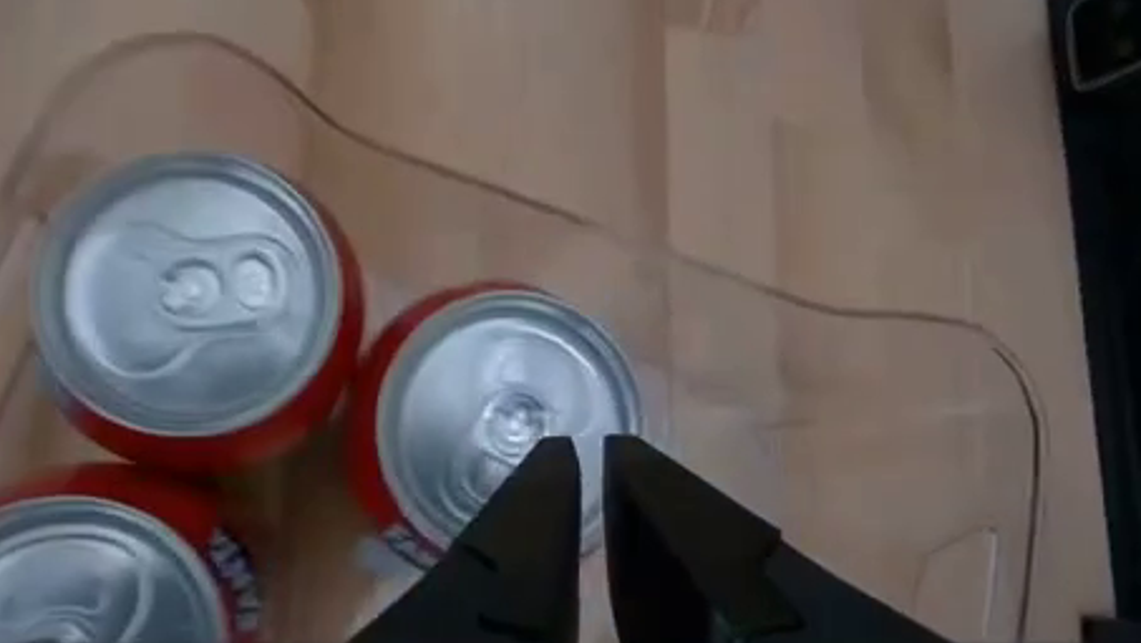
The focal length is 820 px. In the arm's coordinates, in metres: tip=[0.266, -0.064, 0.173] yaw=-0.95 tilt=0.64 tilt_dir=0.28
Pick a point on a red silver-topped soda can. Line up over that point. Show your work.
Red silver-topped soda can: pixel (200, 283)
Spot straight below the gripper: (409, 515)
Offset right in the image ≈ -0.056 m
Offset up in the image ≈ 0.038 m
Image right, in the arm's axes = (cos(yaw), sin(yaw)) = (cos(-0.95), sin(-0.95)) = (0.582, -0.813)
Image up, in the arm's axes = (-sin(yaw), cos(yaw)) = (0.813, 0.582)
Move = offset right · image right + offset up · image up = -0.056 · (0.582, -0.813) + 0.038 · (0.813, 0.582) = (-0.002, 0.068) m
Goal = tip + move = (0.266, -0.064) + (-0.002, 0.068) = (0.264, 0.004) m
Length of the move = √((-0.002)² + 0.068²) = 0.068 m
Lined up already (within 0.02 m)? 0.068 ≥ 0.02, so no
